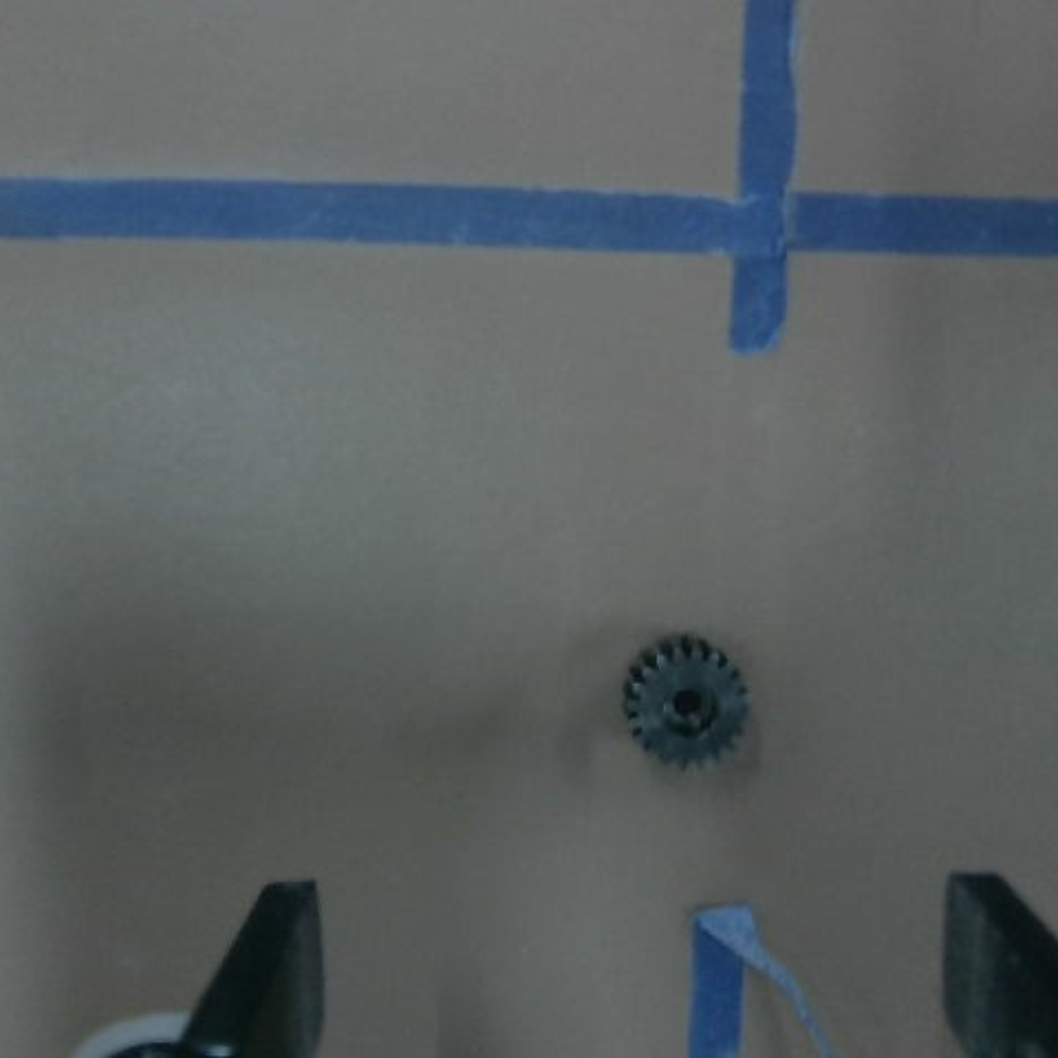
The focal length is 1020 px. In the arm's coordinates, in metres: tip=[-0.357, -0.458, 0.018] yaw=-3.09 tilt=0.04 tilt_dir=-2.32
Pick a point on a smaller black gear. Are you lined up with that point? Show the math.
Smaller black gear: at (684, 693)
Going straight down, the gripper lands at: (609, 829)
Offset right in the image: about 0.013 m
Offset up in the image: about 0.026 m
Image right, in the arm's axes = (cos(yaw), sin(yaw)) = (cos(-3.09), sin(-3.09)) = (-0.999, -0.052)
Image up, in the arm's axes = (-sin(yaw), cos(yaw)) = (0.052, -0.999)
Move = offset right * image right + offset up * image up = 0.013 * (-0.999, -0.052) + 0.026 * (0.052, -0.999) = (-0.012, -0.027) m
Goal = tip + move = (-0.357, -0.458) + (-0.012, -0.027) = (-0.369, -0.485) m
Length of the move = sqrt((-0.012)^2 + (-0.027)^2) = 0.030 m
Lined up (within 0.02 m)? 0.030 >= 0.02, so no
